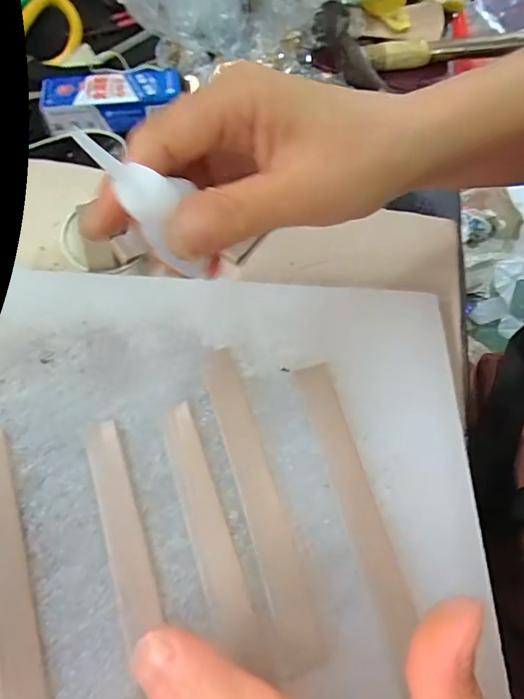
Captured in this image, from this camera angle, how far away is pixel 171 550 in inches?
7.43

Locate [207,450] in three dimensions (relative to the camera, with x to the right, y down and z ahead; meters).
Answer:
(-0.024, 0.045, 0.210)

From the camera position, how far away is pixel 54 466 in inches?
8.03

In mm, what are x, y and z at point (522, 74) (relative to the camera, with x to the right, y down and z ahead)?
(123, -130, 224)

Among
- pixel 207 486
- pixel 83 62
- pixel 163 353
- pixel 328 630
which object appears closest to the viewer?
pixel 328 630

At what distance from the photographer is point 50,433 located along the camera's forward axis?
0.211 m

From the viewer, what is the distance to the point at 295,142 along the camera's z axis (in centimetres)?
17.3

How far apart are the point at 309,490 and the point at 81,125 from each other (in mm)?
320

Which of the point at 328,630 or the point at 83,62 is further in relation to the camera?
the point at 83,62

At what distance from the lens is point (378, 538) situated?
7.65 inches

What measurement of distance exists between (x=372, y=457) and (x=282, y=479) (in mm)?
41

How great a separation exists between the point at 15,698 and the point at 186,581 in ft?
0.215

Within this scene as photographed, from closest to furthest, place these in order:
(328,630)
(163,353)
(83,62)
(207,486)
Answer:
(328,630) → (207,486) → (163,353) → (83,62)

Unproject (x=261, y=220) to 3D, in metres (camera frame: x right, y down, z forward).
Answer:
(0.000, -0.047, 0.173)

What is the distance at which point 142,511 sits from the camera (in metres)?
0.196

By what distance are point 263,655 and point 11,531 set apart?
0.109 meters

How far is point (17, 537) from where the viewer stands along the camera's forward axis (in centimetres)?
18.9

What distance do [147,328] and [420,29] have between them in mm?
428

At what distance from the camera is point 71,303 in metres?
0.244

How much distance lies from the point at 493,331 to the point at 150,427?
117.8 cm

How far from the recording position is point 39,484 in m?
0.200

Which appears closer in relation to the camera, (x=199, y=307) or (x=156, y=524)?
(x=156, y=524)

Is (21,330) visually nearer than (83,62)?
Yes
